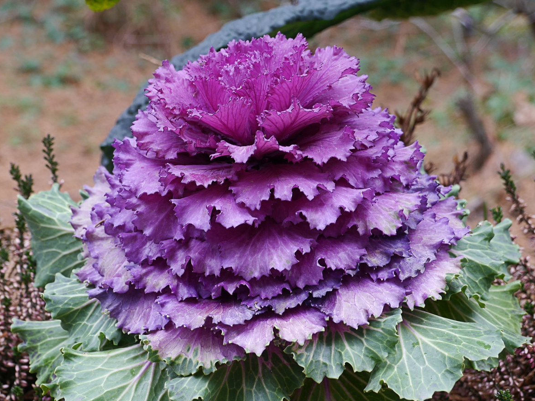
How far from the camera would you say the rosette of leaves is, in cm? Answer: 41.6 cm
